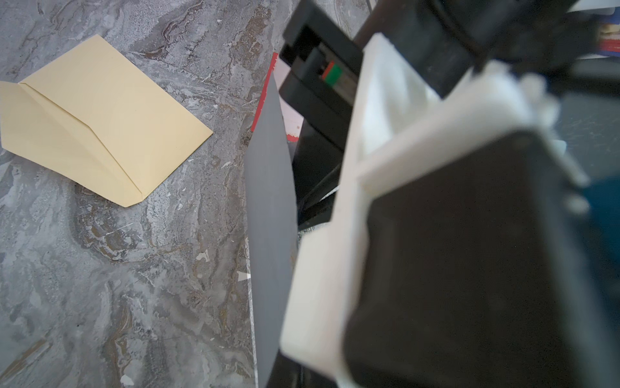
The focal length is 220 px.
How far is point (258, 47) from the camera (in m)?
0.32
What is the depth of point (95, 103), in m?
0.27
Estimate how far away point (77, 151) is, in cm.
24.9
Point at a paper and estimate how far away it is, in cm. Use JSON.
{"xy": [89, 119], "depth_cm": 26.1}
